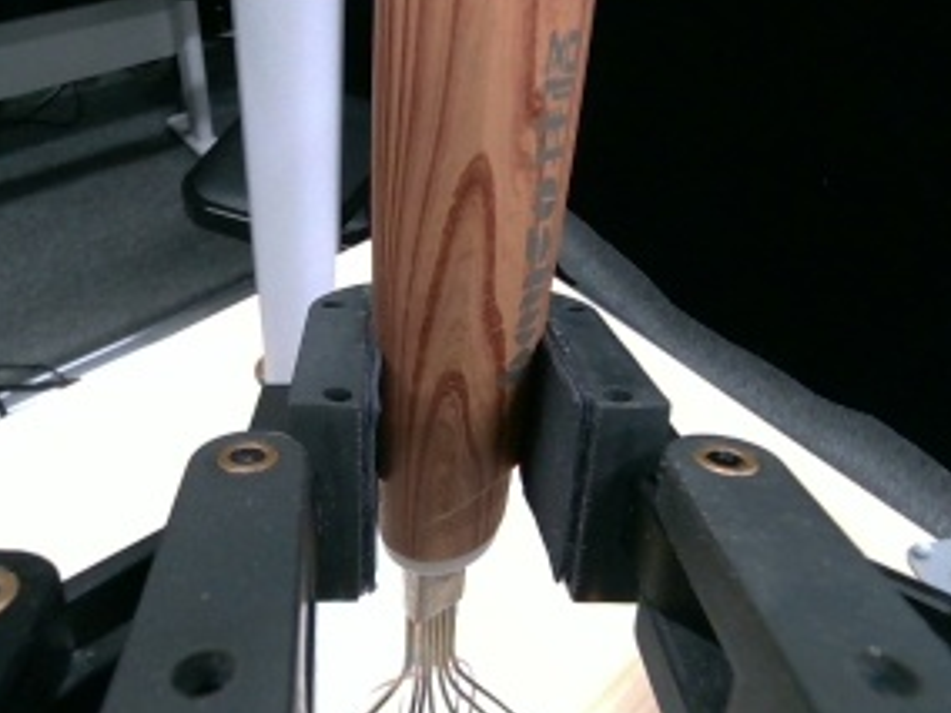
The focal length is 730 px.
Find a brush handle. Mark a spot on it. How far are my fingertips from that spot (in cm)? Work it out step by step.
Where the fingertips would meet: at (463, 399), depth ≈ 11.4 cm
Brush handle: at (483, 8), depth ≈ 7.0 cm
Forward = object depth - fingertip depth = 7.0 - 11.4 = -4.4 cm
Right of the fingertips ≈ -0.2 cm
Down from the fingertips ≈ -4.1 cm
Total distance = √(forward² + right² + down²) = √((-4.4)² + (-0.2)² + (-4.1)²) = 6.0 cm
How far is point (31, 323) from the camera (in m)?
1.44
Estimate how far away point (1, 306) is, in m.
1.46
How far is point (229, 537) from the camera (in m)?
0.06
